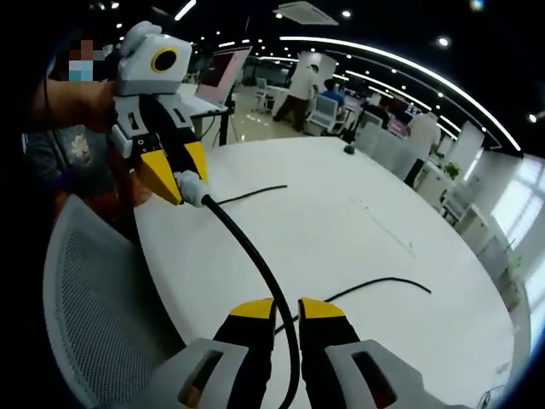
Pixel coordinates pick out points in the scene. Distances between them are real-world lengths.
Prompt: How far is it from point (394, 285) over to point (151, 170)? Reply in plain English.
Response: 19.4 inches or so.

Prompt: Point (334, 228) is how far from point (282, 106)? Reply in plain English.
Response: About 139.8 inches, straight-line.

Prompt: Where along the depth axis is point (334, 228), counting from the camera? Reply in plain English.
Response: Approximately 17.4 inches.

